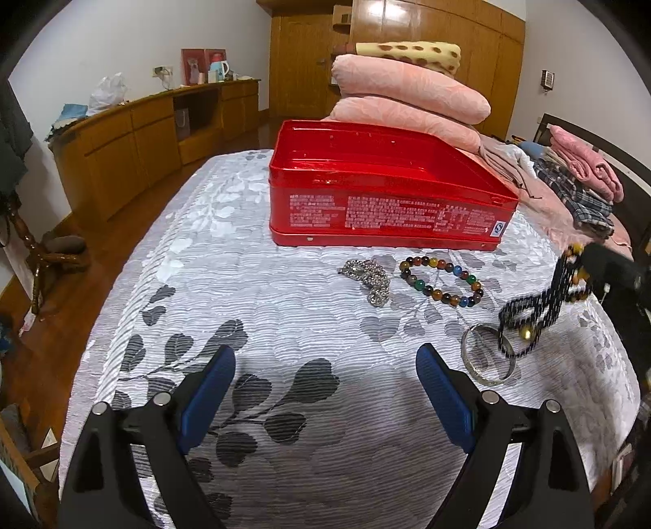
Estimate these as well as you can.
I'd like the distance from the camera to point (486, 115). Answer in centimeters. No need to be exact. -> Approximately 69cm.
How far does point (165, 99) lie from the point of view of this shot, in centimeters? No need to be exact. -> About 106cm.
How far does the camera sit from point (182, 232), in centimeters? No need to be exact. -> 21cm from the camera.
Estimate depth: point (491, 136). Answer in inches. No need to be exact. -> Roughly 86in.
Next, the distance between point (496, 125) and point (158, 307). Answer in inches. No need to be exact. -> 150in or so.
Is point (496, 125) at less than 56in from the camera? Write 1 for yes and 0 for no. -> 0
